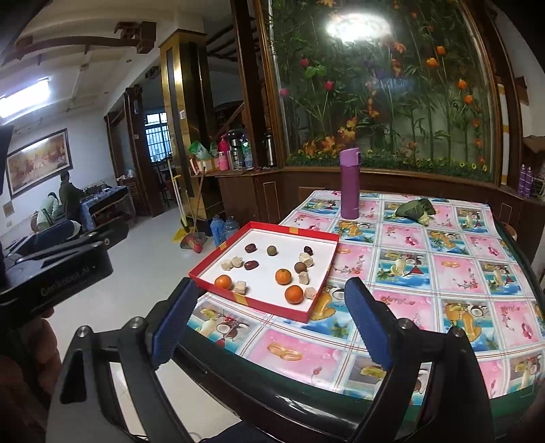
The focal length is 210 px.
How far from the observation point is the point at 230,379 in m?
0.223

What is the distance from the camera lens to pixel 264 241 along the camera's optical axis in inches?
21.42

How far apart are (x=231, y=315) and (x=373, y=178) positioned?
4.365ft

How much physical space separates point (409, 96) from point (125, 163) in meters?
5.026

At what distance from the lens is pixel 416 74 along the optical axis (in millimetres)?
857

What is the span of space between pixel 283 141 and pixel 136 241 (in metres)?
2.407

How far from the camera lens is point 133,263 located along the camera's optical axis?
2.001 metres

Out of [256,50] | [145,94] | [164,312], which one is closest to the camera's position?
[164,312]

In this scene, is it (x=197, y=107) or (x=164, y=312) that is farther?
(x=197, y=107)

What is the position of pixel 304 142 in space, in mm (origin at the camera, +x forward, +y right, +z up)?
(1558, 275, 647)

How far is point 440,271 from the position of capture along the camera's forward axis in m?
0.334

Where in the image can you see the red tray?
[325, 268]

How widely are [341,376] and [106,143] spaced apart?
549.2 cm

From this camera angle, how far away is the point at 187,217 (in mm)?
2444

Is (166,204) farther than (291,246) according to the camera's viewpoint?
Yes

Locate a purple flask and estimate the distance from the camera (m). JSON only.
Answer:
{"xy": [350, 184], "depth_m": 0.580}

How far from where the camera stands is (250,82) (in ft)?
4.910

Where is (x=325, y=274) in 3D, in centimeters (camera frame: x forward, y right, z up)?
(36.9, 10.3, -9.1)

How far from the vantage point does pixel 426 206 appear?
510 mm
